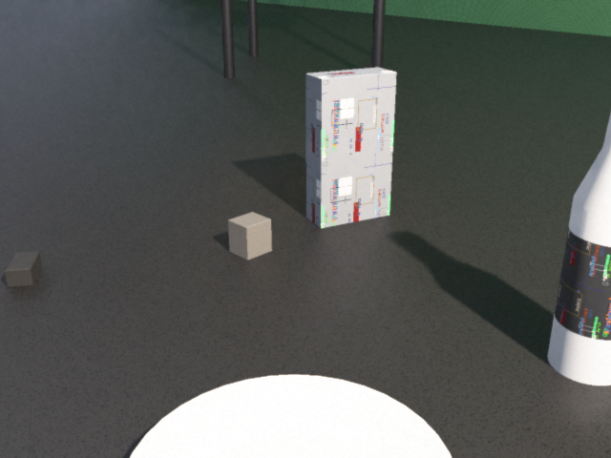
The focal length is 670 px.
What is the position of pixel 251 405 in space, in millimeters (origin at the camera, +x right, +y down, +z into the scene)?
(-38, 123, 464)

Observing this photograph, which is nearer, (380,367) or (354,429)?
(354,429)

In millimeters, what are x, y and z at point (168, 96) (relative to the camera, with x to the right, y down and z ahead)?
(-309, -298, 1506)

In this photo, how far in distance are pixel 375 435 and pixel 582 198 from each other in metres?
0.222

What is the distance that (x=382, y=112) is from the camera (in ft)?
2.540

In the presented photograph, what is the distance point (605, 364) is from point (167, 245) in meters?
0.463

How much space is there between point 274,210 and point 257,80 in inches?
36.04

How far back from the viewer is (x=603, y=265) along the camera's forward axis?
0.471 meters

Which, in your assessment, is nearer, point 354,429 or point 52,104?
point 354,429

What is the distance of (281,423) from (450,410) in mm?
123

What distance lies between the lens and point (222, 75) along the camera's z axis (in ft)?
5.759

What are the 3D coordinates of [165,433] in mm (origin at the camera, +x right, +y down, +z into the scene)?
(-90, 132, 430)

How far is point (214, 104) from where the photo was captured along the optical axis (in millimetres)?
1432

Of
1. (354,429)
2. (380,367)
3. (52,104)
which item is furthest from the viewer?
(52,104)

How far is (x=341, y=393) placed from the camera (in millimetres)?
469

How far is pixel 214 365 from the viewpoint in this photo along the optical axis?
0.533 metres

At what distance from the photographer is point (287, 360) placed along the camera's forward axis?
0.540 meters

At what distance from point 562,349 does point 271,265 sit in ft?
1.002

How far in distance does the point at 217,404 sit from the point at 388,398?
0.118 meters

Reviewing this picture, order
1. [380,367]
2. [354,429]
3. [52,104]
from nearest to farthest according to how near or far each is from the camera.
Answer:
[354,429] → [380,367] → [52,104]

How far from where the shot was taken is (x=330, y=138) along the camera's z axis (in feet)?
2.481

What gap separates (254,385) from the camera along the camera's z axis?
0.475 m
